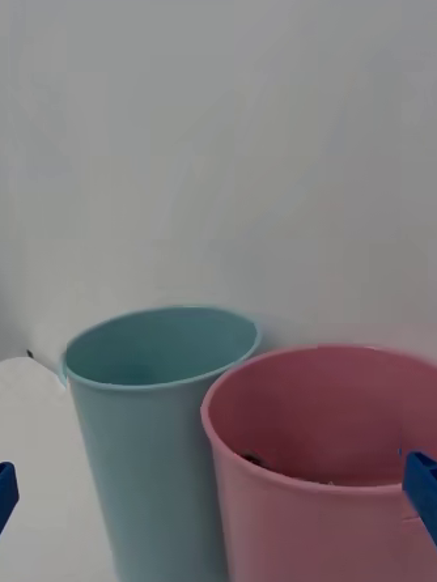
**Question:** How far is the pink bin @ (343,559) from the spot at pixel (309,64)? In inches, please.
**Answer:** About 12.3 in.

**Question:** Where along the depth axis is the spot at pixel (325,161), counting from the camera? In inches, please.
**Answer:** 14.8 in, roughly.

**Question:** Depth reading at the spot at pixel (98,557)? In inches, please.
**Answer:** The depth is 19.3 in.

